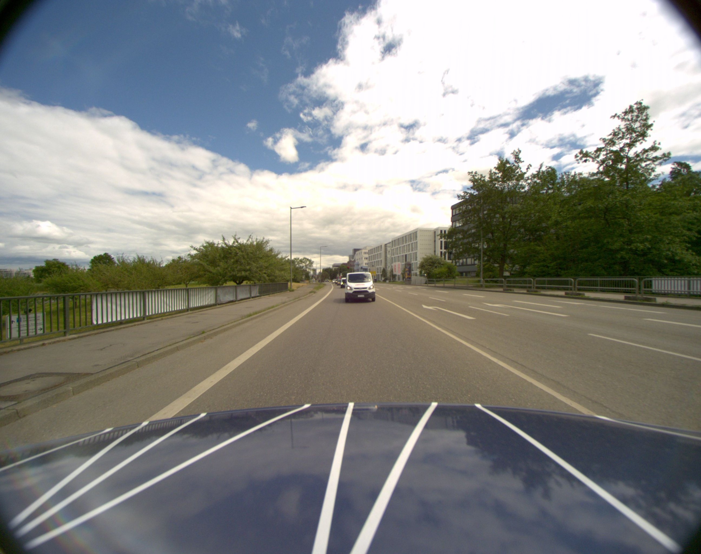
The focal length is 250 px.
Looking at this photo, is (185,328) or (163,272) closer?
(185,328)

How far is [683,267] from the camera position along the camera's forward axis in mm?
19061

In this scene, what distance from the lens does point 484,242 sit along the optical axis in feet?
113

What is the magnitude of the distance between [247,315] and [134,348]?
202 inches

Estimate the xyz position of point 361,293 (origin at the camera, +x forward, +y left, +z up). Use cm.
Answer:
(1648, -66, -93)

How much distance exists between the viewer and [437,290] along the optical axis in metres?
27.8

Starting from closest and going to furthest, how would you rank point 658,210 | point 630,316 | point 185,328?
point 185,328
point 630,316
point 658,210

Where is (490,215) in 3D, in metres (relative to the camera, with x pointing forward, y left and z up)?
(27.44, -15.49, 7.17)

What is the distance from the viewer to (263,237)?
29.5 metres

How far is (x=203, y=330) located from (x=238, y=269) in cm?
1700

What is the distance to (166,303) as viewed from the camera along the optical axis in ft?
30.1

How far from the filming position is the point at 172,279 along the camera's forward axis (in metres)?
32.7

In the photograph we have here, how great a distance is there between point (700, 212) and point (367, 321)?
36281 mm

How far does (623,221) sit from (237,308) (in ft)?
110

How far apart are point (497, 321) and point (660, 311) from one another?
22.7ft

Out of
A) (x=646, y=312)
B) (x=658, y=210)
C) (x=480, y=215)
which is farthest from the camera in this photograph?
(x=480, y=215)

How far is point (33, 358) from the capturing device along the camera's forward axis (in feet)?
16.1

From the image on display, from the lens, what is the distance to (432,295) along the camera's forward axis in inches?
809

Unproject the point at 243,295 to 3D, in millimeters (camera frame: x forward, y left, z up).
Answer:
(15665, 6912, -981)

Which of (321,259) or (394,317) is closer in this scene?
(394,317)

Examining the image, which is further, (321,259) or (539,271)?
(321,259)

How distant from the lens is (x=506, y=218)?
30241mm

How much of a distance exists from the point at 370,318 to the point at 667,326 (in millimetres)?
8966
